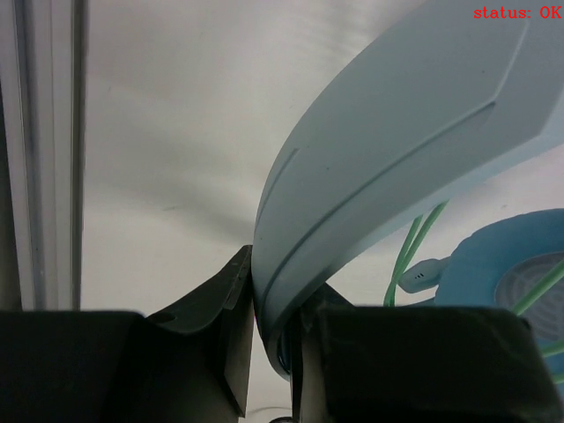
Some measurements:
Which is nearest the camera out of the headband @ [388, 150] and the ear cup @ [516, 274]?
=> the headband
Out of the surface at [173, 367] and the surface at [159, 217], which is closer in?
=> the surface at [173, 367]
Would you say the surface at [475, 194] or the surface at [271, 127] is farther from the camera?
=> the surface at [475, 194]
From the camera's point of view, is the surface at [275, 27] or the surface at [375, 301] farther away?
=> the surface at [375, 301]
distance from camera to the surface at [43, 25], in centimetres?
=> 16.5 cm
